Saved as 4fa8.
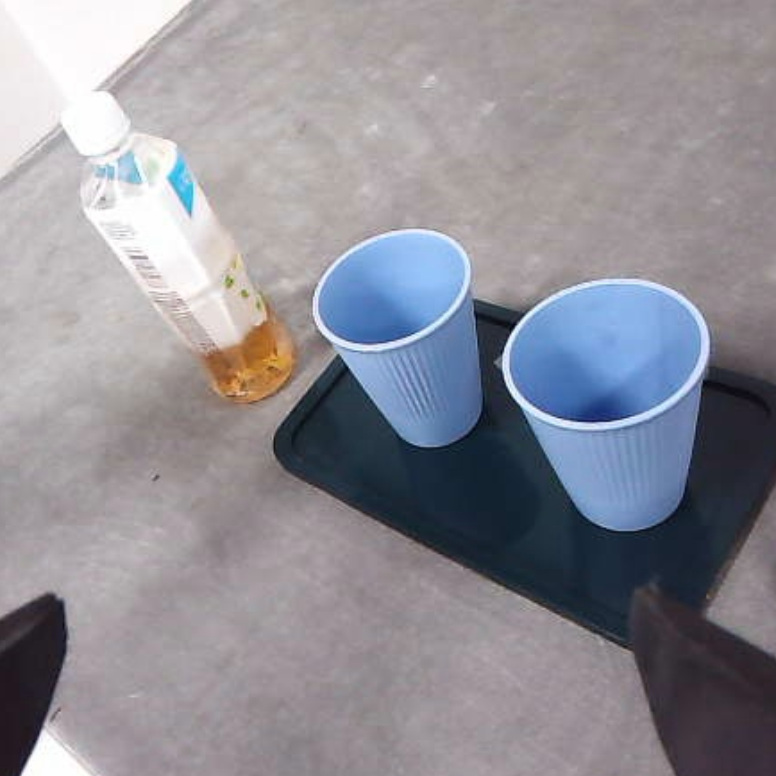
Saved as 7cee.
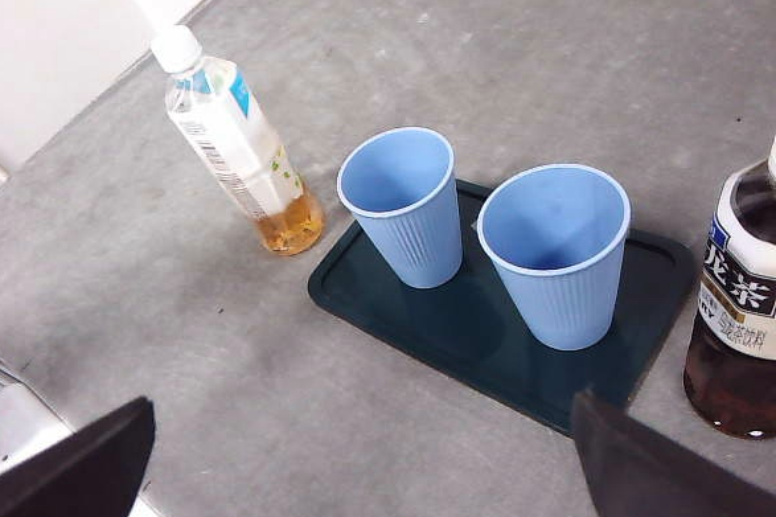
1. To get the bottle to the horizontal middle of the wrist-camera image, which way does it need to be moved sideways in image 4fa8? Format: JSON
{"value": "right"}
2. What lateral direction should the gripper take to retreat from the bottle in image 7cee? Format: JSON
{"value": "right"}
